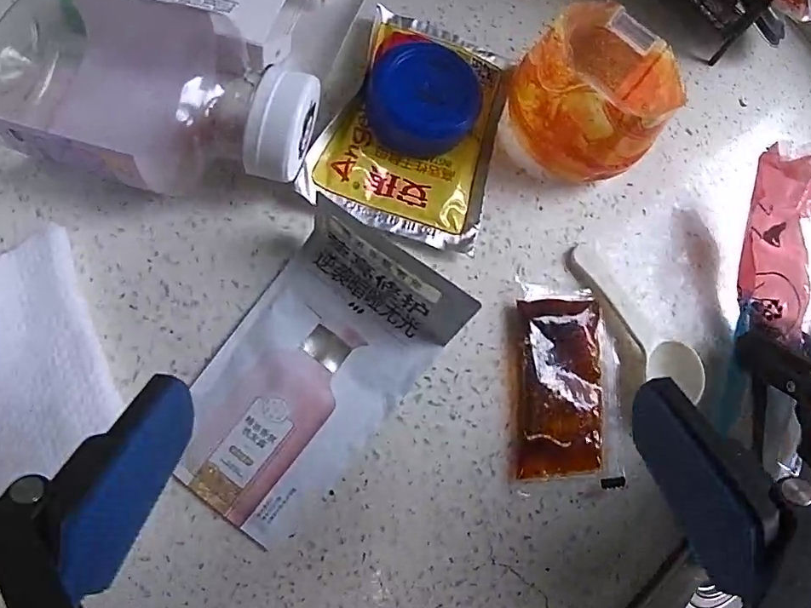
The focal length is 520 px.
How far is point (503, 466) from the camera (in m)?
0.170
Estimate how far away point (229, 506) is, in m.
0.150
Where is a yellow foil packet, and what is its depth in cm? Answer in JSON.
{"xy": [401, 174], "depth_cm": 19.4}
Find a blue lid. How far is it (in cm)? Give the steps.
Pixel: (422, 97)
Endpoints: (367, 80), (477, 119)
Span in pixels = √((477 - 367)² + (119 - 80)²) = 117 px
Real span ≈ 4.2 cm
Distance = focal length · real span / span in pixels = 520 · 4.2 / 117 = 18.7 cm
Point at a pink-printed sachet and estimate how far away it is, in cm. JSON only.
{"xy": [307, 396], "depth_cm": 16.7}
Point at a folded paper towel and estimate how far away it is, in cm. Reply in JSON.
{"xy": [8, 353], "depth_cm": 14.5}
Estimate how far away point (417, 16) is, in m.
0.227
